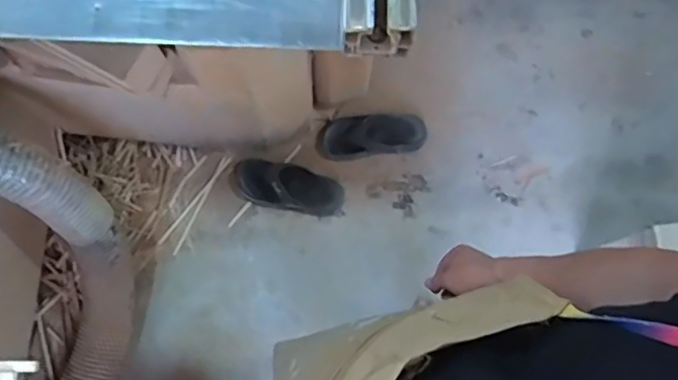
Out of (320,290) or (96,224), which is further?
(320,290)

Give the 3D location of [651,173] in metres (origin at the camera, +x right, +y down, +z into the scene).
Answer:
(0.903, -0.048, 1.700)

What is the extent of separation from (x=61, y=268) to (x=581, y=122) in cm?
147.7

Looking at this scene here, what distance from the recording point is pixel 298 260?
1515 millimetres

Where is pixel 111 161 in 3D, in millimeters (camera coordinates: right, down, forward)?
(-583, -74, 1508)

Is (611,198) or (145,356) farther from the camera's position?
(611,198)

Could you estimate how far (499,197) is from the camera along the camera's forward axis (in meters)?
1.612

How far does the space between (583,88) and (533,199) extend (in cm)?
39.1

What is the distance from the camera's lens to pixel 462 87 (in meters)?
1.680

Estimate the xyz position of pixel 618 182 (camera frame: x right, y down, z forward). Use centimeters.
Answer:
(80.3, -2.2, 168.7)

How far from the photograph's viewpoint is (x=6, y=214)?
130.5cm

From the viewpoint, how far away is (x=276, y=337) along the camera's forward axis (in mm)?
1437

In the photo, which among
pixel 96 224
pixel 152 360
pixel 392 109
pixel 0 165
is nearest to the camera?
pixel 0 165

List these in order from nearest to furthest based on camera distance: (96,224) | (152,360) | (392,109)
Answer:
(96,224) < (152,360) < (392,109)

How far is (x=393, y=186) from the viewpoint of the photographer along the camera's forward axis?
1576 millimetres

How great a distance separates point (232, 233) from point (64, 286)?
1.418 feet

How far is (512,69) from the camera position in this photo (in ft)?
5.640

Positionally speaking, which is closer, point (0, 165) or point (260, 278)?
point (0, 165)

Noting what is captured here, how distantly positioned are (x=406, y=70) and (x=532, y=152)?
1.403ft

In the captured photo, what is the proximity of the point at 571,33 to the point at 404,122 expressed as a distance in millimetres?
617

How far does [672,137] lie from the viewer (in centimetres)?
172.9

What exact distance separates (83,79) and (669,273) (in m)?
1.028

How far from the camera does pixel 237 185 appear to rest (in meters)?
1.545
